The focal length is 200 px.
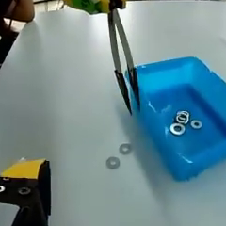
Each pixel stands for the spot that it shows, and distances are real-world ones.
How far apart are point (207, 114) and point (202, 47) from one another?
0.773ft

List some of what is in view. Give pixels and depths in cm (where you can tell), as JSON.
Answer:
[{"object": "container", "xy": [225, 132], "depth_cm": 23.8}, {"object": "tweezers", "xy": [129, 59]}]

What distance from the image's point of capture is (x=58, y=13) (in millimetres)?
688

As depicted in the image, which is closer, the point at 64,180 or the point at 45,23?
the point at 64,180

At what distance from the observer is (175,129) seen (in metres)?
0.253

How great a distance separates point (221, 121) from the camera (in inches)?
9.82

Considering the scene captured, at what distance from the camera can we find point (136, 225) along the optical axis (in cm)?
17.3

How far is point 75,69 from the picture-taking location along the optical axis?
1.252ft

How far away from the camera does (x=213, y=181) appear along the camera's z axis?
19.4 cm

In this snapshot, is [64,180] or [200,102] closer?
[64,180]

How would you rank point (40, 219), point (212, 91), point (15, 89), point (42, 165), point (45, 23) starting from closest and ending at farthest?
point (40, 219)
point (42, 165)
point (212, 91)
point (15, 89)
point (45, 23)

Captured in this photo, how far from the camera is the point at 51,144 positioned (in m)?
0.253

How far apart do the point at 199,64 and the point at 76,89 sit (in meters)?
0.205

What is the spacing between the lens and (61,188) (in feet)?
0.680

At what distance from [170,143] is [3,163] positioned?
0.210 m

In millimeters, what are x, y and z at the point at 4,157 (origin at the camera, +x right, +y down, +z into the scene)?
(-148, 66, 236)

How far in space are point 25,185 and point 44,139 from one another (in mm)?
142

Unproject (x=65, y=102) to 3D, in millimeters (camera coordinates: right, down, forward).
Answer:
(-76, -14, 311)
